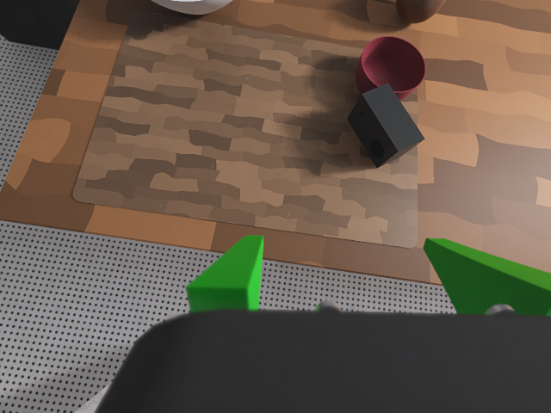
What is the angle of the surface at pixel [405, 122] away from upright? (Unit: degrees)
roughly 90 degrees
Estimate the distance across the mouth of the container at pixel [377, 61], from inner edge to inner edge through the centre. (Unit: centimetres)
roughly 8.0 cm
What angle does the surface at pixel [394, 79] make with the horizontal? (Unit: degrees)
roughly 0 degrees
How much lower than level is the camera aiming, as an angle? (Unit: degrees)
roughly 77 degrees
